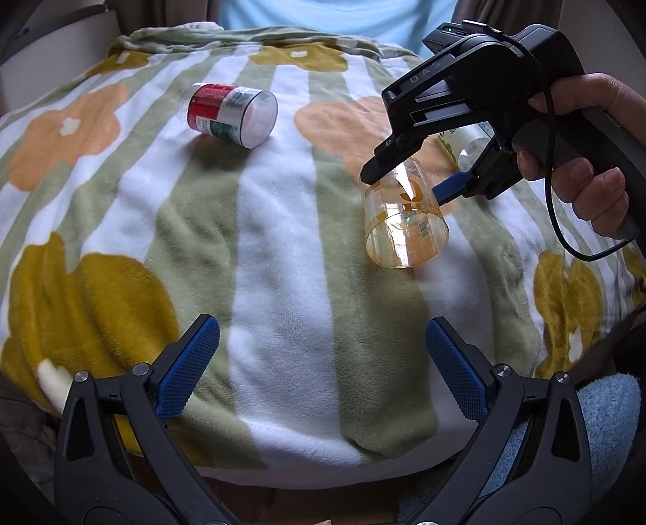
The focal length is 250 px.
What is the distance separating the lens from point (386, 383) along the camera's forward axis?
0.142m

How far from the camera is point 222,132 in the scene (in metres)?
0.227

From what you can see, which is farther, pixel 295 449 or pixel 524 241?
pixel 524 241

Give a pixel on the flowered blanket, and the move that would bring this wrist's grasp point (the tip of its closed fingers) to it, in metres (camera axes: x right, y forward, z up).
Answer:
(283, 250), offset (-0.028, 0.046, 0.032)

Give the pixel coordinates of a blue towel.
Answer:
(606,412)

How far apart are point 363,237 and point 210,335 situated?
137mm

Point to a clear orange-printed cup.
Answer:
(405,220)

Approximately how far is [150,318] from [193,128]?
0.732ft

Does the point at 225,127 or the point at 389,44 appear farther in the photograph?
the point at 389,44

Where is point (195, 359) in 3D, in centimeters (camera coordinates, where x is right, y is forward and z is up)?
(-5.2, 8.5, -4.6)

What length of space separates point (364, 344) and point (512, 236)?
0.208 metres

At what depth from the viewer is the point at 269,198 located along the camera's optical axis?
0.652 ft

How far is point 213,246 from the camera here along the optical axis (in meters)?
0.173

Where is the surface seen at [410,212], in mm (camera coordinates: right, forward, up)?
(57, 152, 22)

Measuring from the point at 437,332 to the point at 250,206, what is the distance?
159mm

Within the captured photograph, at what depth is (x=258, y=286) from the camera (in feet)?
0.533

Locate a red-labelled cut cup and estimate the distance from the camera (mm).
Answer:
(232,115), 210 mm

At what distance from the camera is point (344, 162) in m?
0.251

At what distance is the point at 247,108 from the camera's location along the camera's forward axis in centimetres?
20.4

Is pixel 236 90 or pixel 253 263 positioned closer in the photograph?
pixel 253 263

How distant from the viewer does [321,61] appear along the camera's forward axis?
46.9cm
